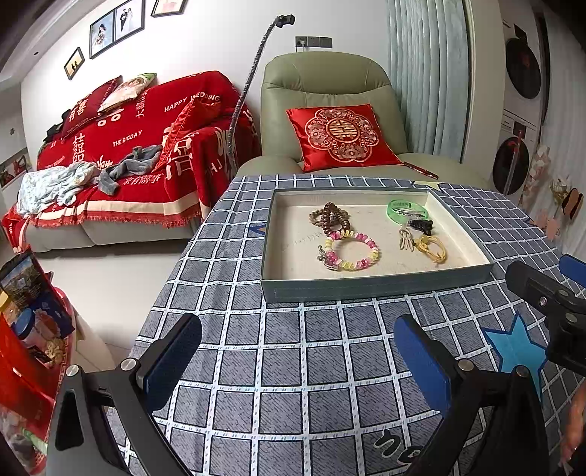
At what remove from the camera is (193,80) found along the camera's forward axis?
1.157 m

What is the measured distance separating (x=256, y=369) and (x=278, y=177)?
1.396 ft

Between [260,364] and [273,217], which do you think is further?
[273,217]

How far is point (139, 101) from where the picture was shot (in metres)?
1.158

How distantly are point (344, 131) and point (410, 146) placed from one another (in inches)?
22.97

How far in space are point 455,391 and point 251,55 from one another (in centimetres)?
183.7

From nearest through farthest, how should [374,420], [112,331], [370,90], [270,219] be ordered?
[374,420]
[270,219]
[112,331]
[370,90]

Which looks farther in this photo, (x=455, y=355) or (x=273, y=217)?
(x=273, y=217)

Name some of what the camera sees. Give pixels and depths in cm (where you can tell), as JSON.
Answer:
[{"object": "brown bead bracelet", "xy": [333, 219]}, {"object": "green bangle", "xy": [408, 206]}, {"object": "tablecloth", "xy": [287, 367], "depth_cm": 17.7}, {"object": "black clip", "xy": [421, 225], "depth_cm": 31.8}, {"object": "shallow grey tray", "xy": [374, 287], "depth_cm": 22.1}, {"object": "red throw", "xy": [118, 149], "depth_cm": 125.9}]

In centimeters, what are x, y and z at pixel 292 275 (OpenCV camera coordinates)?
(-0.1, 4.3, 26.5)

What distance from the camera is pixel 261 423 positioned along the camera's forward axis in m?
0.137

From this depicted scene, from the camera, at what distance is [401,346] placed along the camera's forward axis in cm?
9.4

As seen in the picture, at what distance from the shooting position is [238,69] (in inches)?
51.36

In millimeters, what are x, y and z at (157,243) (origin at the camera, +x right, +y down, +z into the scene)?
(-837, 23, 1265)

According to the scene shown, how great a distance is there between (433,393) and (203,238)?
0.340 metres

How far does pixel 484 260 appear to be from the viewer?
0.752 feet

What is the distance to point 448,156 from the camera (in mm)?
913

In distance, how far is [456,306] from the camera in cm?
20.9
